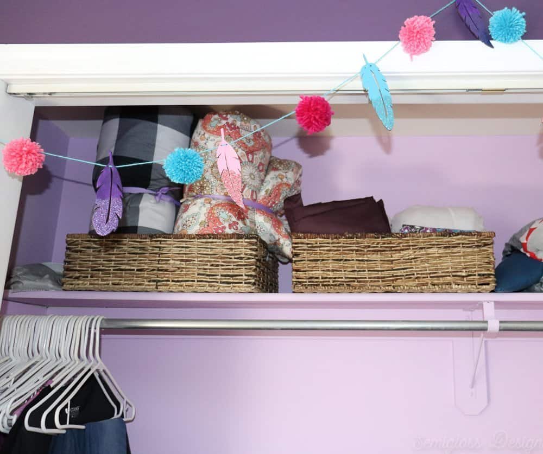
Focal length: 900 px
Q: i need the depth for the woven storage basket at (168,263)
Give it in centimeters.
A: Maybe 180.9 centimeters.
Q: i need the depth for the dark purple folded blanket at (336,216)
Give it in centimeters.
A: Maybe 182.2 centimeters.
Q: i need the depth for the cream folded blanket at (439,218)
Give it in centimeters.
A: Maybe 182.5 centimeters.
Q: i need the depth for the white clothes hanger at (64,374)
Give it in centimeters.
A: Maybe 169.9 centimeters.
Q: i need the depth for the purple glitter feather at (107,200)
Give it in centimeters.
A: Maybe 152.3 centimeters.
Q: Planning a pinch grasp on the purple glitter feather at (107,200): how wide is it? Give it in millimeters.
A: Roughly 43 millimeters.
